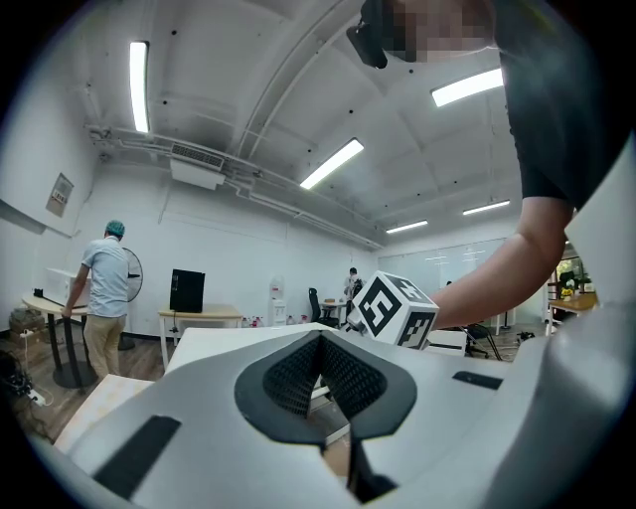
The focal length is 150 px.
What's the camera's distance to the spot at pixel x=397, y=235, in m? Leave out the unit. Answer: 5.03
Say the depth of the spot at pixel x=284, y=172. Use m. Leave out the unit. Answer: 3.07
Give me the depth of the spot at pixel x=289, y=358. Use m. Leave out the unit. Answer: 0.08
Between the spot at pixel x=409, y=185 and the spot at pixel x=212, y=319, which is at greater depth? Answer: spot at pixel x=409, y=185
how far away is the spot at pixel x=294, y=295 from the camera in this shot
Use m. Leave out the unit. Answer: 3.37
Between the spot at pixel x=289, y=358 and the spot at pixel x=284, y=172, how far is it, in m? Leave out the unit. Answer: 3.63
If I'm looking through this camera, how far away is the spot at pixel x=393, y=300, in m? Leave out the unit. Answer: 0.14
